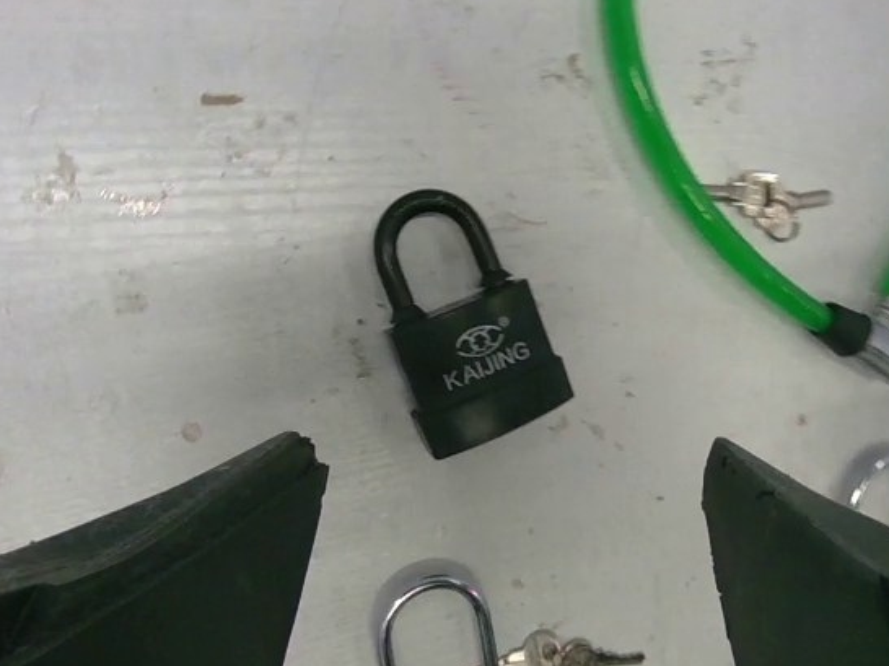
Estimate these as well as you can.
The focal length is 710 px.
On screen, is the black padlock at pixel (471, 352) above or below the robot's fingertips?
In the picture, the black padlock at pixel (471, 352) is above the robot's fingertips.
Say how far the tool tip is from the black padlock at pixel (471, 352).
96 mm from the fingertips.
